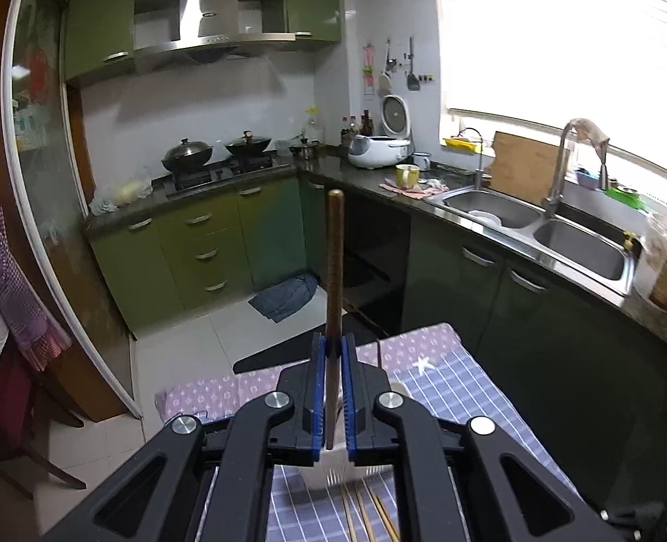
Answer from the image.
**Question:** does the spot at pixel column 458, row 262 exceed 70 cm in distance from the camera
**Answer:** Yes

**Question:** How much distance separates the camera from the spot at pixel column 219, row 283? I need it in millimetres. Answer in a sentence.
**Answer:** The distance from the camera to the spot at pixel column 219, row 283 is 1719 mm.

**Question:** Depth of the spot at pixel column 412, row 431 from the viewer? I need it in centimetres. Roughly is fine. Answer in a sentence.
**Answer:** From where the picture was taken, the spot at pixel column 412, row 431 is about 7 cm away.

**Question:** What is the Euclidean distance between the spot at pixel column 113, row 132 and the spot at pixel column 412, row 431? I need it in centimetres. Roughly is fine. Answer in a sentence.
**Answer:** distance from the spot at pixel column 113, row 132 to the spot at pixel column 412, row 431 is roughly 214 cm

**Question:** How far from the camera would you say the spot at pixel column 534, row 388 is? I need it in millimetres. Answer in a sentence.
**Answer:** The spot at pixel column 534, row 388 lies at roughly 761 mm from the camera.

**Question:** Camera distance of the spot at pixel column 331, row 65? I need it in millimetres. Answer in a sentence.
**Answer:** The range from the camera to the spot at pixel column 331, row 65 is 1740 mm.

